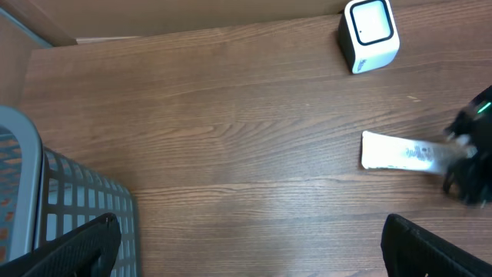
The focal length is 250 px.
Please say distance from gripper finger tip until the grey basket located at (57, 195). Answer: 27.2 cm
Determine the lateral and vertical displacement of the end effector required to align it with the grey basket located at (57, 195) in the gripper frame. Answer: left by 20.8 cm and down by 10.1 cm
